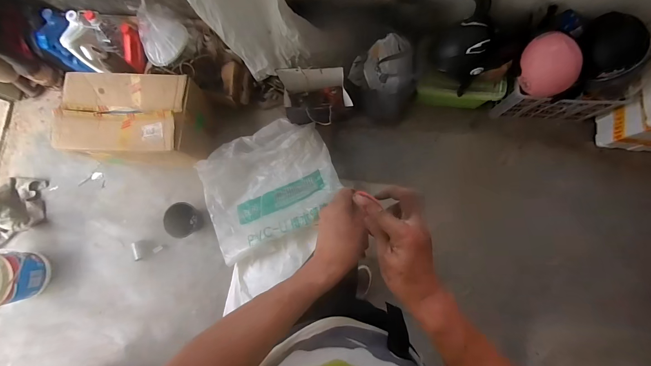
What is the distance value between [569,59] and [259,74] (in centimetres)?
125.4

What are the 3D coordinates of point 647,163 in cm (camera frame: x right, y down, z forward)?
(154.8, -9.5, 142.9)

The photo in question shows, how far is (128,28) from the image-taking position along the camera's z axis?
1382 millimetres

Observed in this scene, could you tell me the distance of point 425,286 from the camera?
368 mm

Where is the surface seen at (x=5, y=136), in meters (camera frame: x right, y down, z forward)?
(-1.703, -0.246, 1.577)

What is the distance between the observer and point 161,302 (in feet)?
4.712

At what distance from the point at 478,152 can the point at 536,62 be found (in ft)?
1.520

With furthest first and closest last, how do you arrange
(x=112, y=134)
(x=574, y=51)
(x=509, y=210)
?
(x=509, y=210), (x=112, y=134), (x=574, y=51)

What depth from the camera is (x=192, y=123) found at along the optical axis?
1.345 metres

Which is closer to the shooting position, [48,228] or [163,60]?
[163,60]

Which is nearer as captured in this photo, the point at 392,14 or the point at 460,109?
the point at 392,14

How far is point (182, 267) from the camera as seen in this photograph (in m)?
1.433

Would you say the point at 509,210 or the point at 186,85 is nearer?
the point at 186,85

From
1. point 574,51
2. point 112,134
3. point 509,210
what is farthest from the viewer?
point 509,210

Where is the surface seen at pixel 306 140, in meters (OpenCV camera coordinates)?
(-0.092, -0.201, 1.415)

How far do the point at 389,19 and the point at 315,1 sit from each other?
0.327 meters

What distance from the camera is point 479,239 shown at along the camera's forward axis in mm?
1550

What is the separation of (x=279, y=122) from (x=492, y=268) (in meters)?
1.312

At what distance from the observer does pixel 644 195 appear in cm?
151.1

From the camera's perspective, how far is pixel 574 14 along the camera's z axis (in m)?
1.207

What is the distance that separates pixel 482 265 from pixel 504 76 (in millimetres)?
928

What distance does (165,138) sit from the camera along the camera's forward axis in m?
1.233

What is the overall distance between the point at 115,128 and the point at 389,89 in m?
1.210
